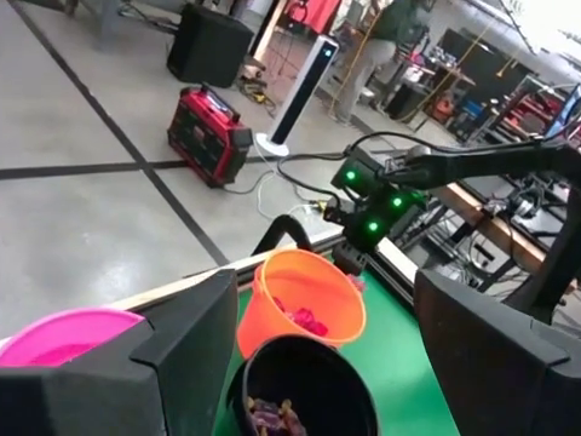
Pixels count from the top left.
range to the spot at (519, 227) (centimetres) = 164.2
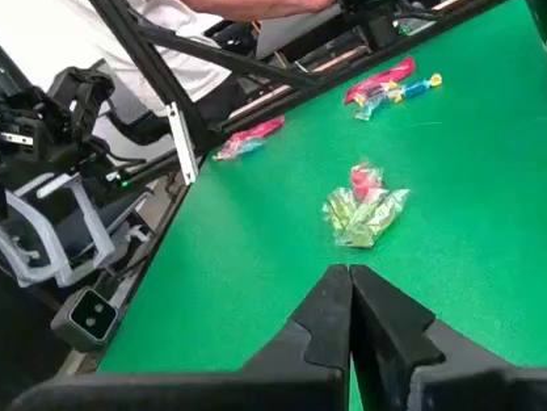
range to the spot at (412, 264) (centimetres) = 29.2
